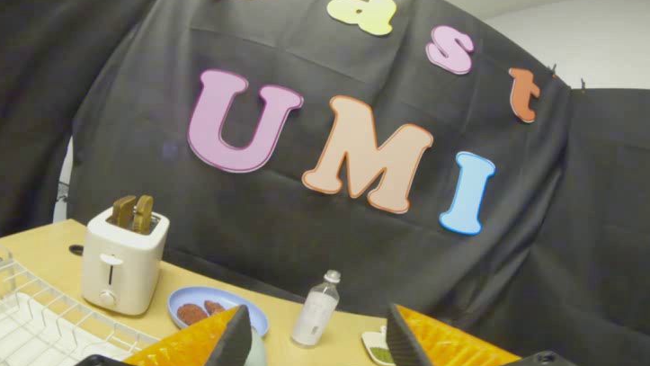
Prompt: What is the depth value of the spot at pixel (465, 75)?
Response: Roughly 99.4 centimetres

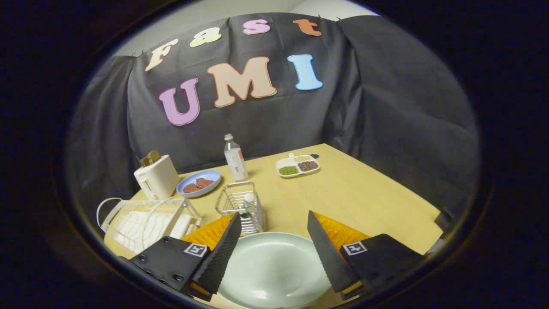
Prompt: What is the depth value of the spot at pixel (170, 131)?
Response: Roughly 69.4 centimetres

